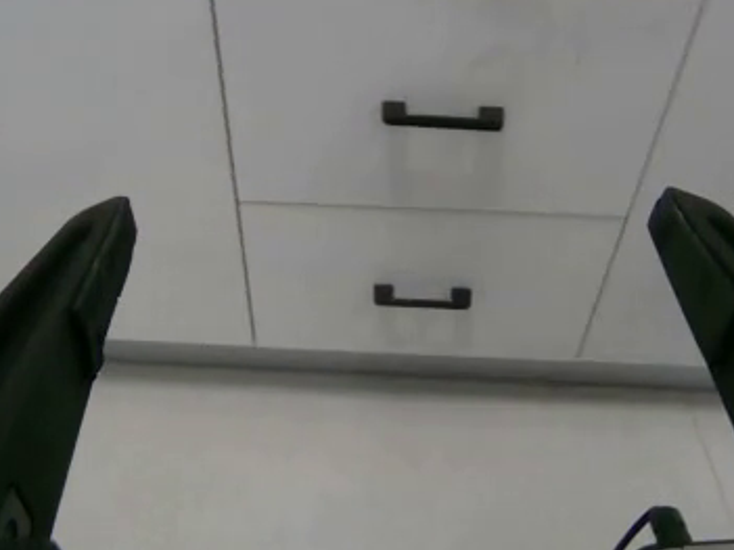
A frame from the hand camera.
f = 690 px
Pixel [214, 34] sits 54.0cm from the camera.
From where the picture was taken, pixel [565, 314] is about 74.0cm away.
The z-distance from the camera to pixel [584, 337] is 76.2cm.
